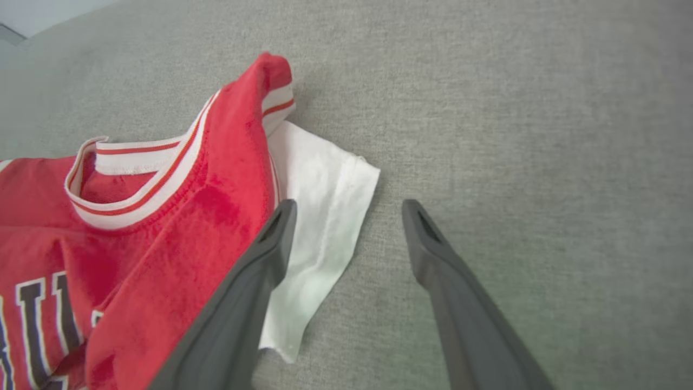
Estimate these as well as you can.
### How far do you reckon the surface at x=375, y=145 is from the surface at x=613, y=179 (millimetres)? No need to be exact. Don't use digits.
One hundred nine millimetres.

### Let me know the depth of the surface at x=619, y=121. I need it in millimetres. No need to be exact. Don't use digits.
One hundred eighteen millimetres.

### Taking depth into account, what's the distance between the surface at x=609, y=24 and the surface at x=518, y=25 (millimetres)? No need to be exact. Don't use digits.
Forty-seven millimetres.

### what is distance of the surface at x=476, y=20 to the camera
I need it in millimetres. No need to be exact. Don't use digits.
One hundred fifty-four millimetres.

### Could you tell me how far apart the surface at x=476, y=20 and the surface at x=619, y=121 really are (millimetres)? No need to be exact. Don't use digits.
Ninety-three millimetres.

